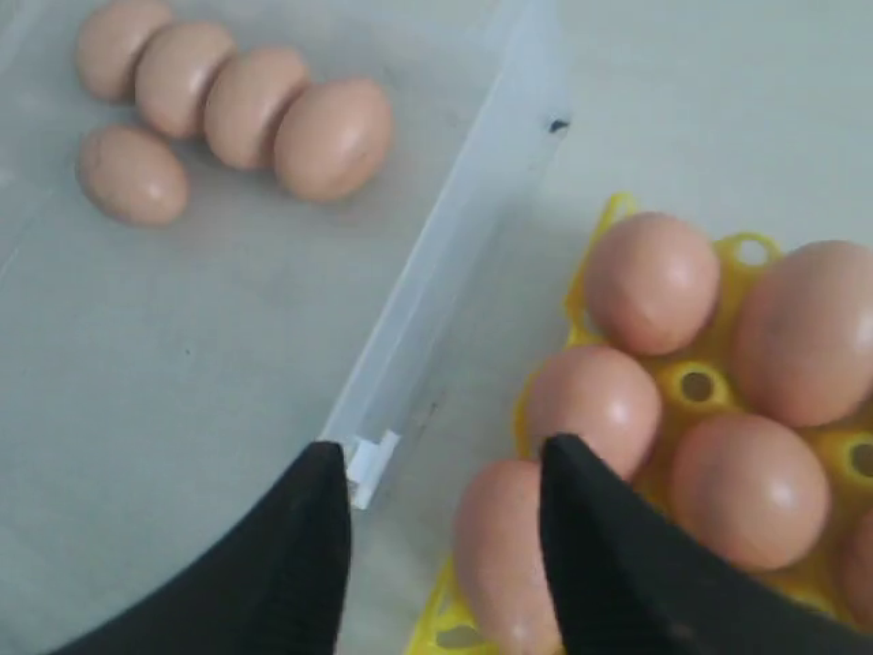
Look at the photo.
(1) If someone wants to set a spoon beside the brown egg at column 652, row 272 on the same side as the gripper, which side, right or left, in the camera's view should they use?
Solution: left
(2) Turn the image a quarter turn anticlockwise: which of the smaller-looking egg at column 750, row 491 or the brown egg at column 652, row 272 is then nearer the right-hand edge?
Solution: the smaller-looking egg
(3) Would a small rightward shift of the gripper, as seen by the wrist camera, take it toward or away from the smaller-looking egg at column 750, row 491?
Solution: toward
